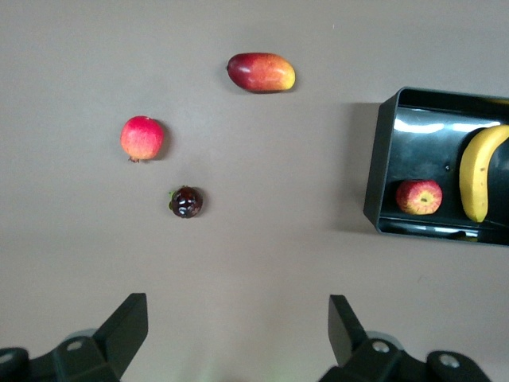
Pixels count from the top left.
What's the planar correction from the current tool axis to the box at (382,160) in centimetres?
Answer:
22.7 right, 8.9 up
How far should the end effector advance along its axis to be level with the box at (382,160) in centimetres?
Answer:
37.8
